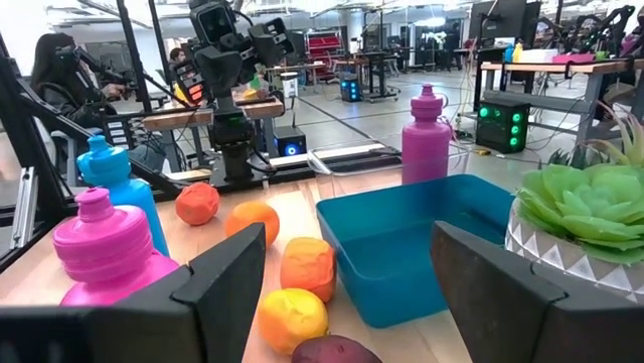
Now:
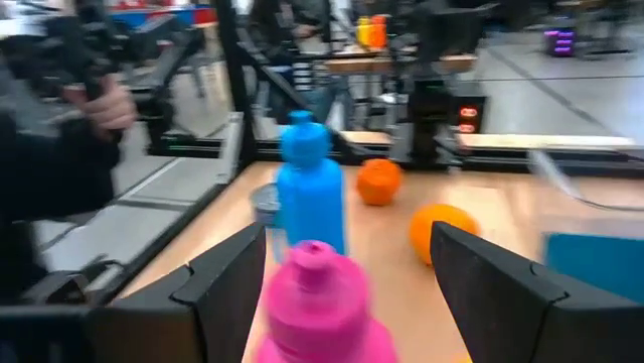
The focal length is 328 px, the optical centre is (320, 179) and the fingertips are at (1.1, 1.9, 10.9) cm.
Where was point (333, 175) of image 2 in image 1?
[139, 190]
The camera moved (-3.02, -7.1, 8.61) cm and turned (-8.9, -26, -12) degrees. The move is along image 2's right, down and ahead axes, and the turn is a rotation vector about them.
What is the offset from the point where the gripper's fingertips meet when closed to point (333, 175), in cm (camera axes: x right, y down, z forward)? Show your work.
Same point in image 1: (139, 190)
Lens distortion: small
Without the rotation = (139, 190) rotated by (8.9, 26, 12) degrees = (308, 121)
Parallax in y = 121 - 175 = -54 px
Pixels from centre = 121 - 179 = -58 px
Depth = (focal length * move down - pixels from centre * move ahead) / parallax = (328 * (-7.1) - (-58) * 8.61) / (-54) = (-2328.8 - (-499.38)) / (-54) = -1829.42 / (-54) = 33.9 cm
Right of the camera = (x - centre x) * depth / focal length = (333 - 320) * 33.9 / 328 = 1.3 cm
Down from the camera = (y - centre y) * depth / focal length = (175 - 179) * 33.9 / 328 = -0.4 cm
Offset = (right, down, depth) - fingertips = (1.3, -0.4, 33.9) - (1.1, 1.9, 10.9) = (0.2, -2.3, 23.0) cm
Between the fingers? no
